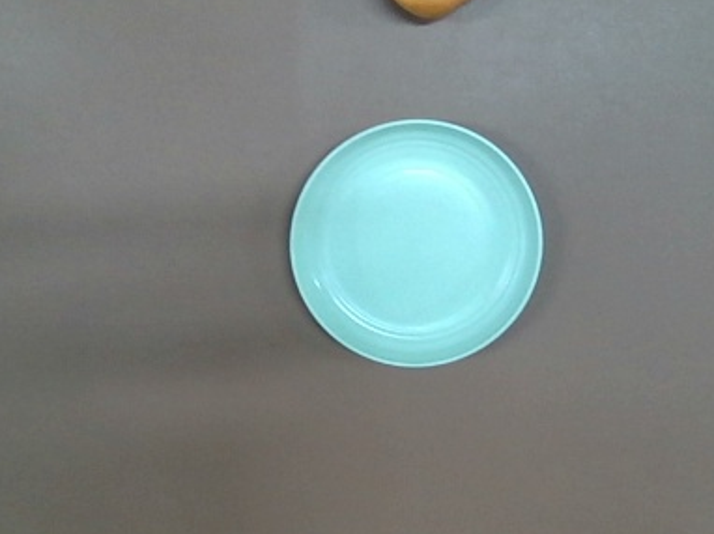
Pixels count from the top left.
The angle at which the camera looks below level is 77°.
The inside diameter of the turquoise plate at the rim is 0.180 m.
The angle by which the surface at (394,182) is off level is 1°.
